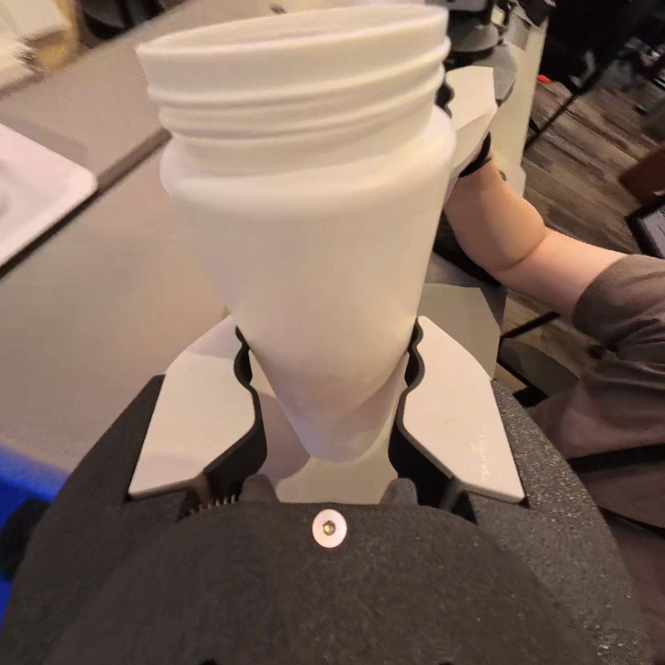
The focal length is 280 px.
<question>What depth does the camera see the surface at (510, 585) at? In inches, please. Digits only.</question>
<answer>1.7</answer>
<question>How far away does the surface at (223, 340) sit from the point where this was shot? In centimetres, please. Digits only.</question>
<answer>10.4</answer>
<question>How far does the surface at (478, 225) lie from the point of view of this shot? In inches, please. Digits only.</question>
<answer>15.3</answer>
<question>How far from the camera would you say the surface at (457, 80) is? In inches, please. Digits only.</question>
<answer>6.1</answer>
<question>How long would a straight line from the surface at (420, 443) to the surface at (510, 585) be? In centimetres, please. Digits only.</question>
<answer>2.9</answer>
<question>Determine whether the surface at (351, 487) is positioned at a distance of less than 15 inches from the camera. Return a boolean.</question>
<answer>True</answer>
